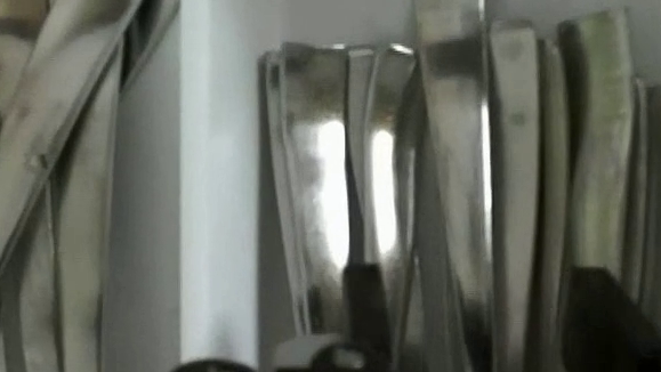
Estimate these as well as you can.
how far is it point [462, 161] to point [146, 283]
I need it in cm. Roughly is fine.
Around 8 centimetres
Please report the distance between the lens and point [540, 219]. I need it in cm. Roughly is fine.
Around 20 centimetres
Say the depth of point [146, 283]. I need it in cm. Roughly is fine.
Around 20 centimetres
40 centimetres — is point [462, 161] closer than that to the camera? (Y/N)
Y
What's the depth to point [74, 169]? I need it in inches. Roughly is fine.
Around 8 inches
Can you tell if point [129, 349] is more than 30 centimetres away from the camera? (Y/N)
N
